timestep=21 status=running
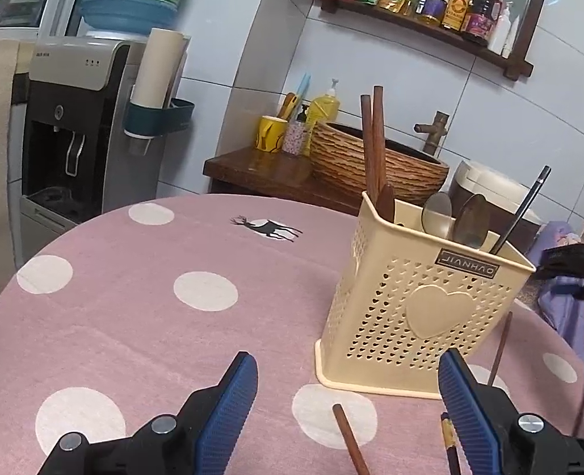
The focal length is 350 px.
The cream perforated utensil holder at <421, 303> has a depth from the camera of 23.4cm.
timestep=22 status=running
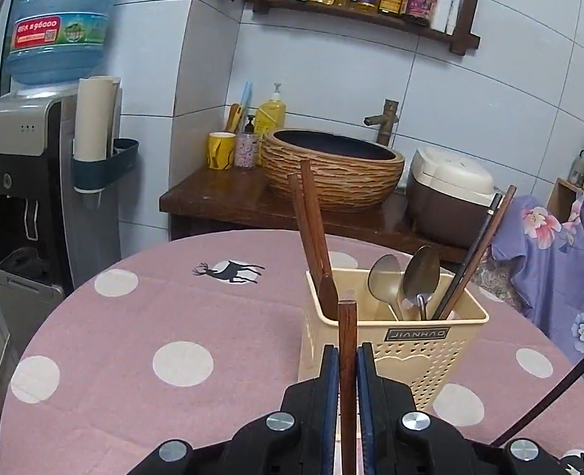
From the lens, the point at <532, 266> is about 69.4cm away.
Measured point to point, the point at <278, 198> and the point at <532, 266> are 65.3cm apart.
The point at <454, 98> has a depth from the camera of 102.6cm.
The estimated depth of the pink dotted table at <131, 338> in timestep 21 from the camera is 26.7cm.
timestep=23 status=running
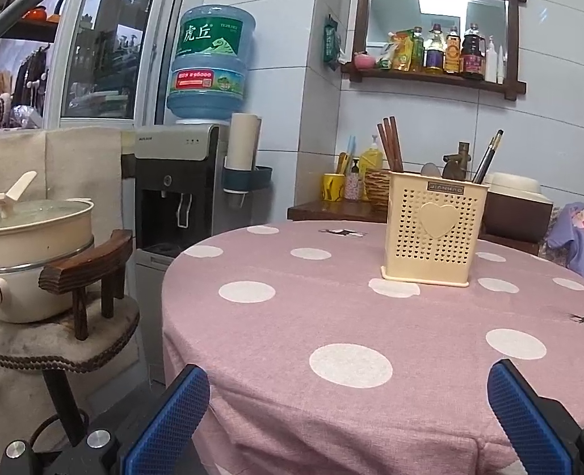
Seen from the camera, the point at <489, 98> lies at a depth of 118.4cm.
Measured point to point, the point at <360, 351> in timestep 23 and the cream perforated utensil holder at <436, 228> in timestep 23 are 24.1cm apart.
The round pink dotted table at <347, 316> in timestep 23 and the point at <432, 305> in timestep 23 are 11.4cm apart.
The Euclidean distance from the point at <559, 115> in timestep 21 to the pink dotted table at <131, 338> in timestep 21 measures 136.4cm.
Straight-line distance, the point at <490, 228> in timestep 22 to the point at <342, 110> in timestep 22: 92.9cm.
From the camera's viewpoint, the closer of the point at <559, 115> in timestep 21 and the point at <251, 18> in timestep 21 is the point at <251, 18> in timestep 21.
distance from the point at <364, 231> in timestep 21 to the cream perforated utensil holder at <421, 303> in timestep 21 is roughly 6.8cm
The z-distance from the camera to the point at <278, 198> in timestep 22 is 86.6cm.
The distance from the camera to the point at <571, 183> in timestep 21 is 97.9cm.
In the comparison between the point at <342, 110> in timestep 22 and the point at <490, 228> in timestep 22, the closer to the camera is the point at <490, 228> in timestep 22.
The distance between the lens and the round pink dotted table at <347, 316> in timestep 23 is 36.6cm.
